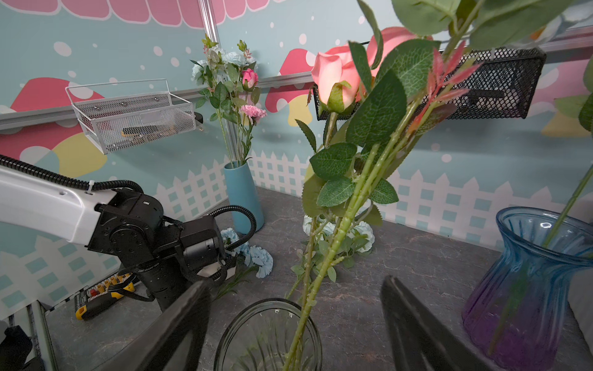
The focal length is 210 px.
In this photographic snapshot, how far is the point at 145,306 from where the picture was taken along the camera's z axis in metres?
0.492

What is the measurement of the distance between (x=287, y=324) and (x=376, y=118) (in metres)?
0.215

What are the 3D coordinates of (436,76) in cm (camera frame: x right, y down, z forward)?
(8.8, -5.9, 12.6)

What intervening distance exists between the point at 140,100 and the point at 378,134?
754mm

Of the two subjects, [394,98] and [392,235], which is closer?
[394,98]

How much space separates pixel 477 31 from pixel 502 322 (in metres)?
0.407

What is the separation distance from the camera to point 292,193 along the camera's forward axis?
91.5 cm

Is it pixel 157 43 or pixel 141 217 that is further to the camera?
pixel 157 43

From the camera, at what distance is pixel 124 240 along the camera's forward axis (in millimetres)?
273

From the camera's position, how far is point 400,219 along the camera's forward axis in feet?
2.219

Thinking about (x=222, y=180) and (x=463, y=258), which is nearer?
(x=463, y=258)

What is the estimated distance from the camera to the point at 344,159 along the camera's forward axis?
0.151 meters

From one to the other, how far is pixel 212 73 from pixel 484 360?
874 mm

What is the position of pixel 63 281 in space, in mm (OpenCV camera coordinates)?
(-637, 264, 578)

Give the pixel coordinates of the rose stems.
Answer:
(336, 244)

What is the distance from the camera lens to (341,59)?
19.2 centimetres

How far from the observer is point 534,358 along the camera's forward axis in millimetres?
297

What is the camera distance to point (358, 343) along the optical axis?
38.0 cm
